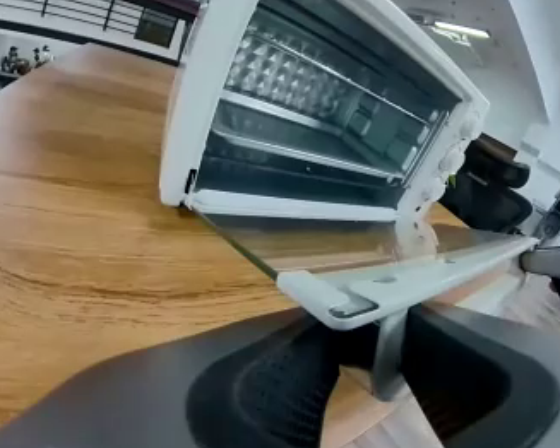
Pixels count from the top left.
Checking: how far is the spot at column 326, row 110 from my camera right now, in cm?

Somewhere near 49.0 centimetres.

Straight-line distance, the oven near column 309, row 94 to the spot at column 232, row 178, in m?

About 0.276 metres apart.

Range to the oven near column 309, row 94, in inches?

Roughly 18.1 inches from the viewpoint.

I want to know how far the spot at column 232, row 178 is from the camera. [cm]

It's roughly 29.3 centimetres from the lens.

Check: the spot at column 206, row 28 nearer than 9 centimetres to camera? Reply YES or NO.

NO.

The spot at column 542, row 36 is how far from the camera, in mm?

It's about 1267 millimetres away.

